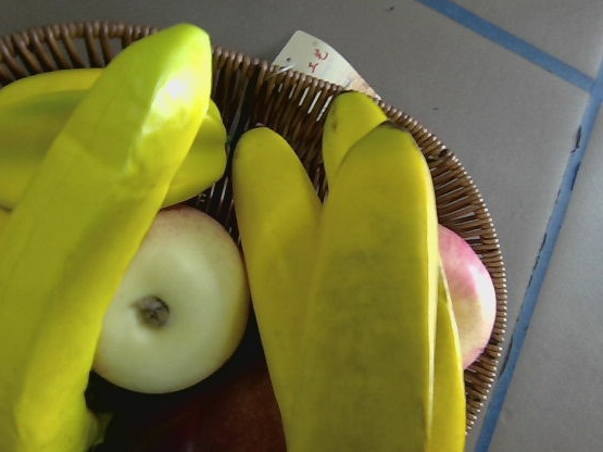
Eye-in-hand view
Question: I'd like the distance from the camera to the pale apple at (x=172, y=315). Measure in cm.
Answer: 19.4 cm

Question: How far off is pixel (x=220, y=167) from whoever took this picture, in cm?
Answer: 21.9 cm

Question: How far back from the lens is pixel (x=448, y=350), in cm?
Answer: 15.6 cm

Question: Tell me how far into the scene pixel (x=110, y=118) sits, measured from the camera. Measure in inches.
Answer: 6.4 in

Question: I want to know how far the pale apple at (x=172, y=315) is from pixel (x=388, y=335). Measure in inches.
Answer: 4.0 in

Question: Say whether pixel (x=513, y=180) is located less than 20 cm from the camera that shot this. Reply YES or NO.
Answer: NO

